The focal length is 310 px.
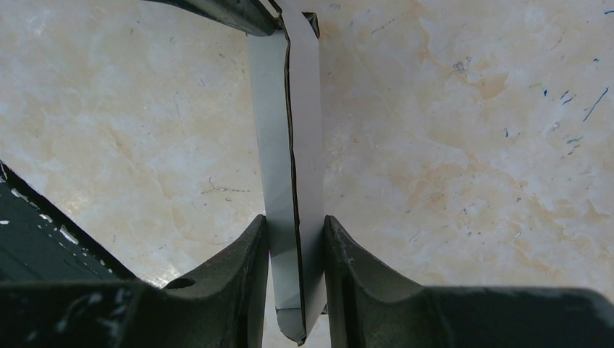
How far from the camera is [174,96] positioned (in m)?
0.189

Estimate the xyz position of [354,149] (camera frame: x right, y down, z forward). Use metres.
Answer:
(0.031, -0.017, 0.208)

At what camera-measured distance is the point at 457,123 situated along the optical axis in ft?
0.679

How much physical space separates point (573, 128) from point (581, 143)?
0.047 feet

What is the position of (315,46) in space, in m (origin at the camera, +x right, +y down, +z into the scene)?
(0.003, -0.048, 0.116)

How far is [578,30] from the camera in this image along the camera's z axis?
0.193m

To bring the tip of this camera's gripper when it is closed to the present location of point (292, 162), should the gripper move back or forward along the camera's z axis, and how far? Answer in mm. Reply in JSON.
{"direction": "back", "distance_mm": 35}

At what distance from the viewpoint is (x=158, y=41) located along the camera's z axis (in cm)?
17.8

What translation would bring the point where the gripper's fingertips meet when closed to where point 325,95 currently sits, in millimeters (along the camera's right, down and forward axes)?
(15, -71, 46)

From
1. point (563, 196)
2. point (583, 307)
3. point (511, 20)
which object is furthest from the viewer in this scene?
point (563, 196)

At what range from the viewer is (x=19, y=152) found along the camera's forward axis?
0.635ft

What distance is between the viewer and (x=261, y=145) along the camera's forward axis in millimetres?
123

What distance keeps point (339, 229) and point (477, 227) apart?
6.48 inches

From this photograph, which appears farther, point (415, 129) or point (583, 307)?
point (415, 129)

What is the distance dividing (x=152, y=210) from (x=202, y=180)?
4.1 cm

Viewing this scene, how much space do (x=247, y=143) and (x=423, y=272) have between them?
0.167 m

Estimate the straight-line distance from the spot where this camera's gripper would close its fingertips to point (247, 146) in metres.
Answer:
0.075

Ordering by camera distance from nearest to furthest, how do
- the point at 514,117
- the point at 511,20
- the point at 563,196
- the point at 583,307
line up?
the point at 583,307, the point at 511,20, the point at 514,117, the point at 563,196

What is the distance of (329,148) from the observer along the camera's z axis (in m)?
0.207

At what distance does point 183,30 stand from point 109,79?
0.053m

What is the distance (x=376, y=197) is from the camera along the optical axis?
0.724 ft

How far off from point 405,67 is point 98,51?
0.181 metres

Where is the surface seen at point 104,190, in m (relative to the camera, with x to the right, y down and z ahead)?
(-0.134, 0.009, 0.205)

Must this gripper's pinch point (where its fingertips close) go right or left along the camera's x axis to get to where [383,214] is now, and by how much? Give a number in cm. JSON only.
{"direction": "right", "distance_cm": 5.9}

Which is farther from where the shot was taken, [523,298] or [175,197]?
[175,197]

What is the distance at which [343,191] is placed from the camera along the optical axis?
0.714 ft

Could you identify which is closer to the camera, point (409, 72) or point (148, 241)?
point (409, 72)
